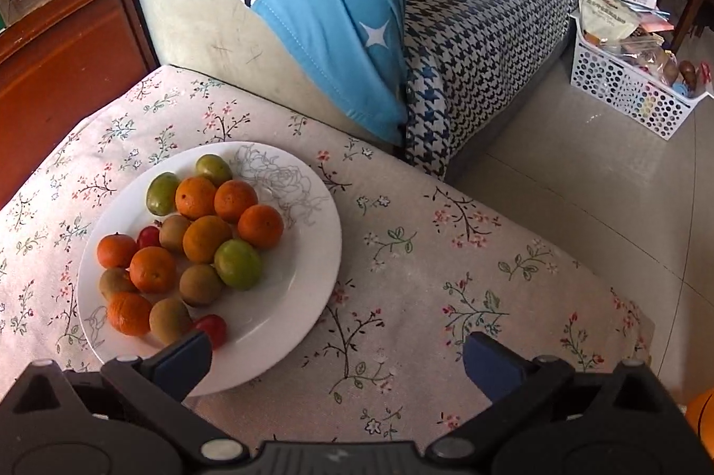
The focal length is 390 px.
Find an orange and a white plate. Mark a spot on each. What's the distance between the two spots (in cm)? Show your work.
Orange: at (261, 224), depth ~ 24.9 cm
White plate: at (270, 317), depth ~ 23.6 cm
Offset in the image plane ~ 5.8 cm
Depth offset = 24.9 - 23.6 = 1.3 cm
Straight-line distance = sqrt(offset in the image plane**2 + depth offset**2) = sqrt(5.8**2 + 1.3**2) = 5.9 cm
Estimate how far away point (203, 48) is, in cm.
36.0
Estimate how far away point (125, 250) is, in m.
0.251
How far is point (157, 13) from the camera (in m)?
0.362
